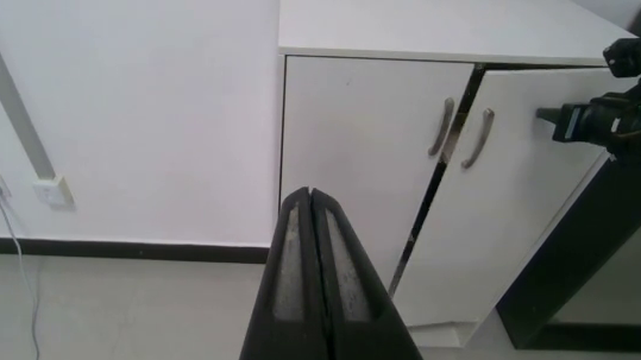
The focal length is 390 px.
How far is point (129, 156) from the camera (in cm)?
89.5
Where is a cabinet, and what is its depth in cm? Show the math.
Location: (375, 143)
Edge pixels: (282, 172), (592, 172)
Apparent span = 592 − 282 = 310 px
True span ≈ 46.7 cm
Distance = focal length × true span / apparent span = 390 × 46.7 / 310 = 58.8 cm
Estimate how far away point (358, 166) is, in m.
0.58
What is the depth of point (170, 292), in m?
1.07
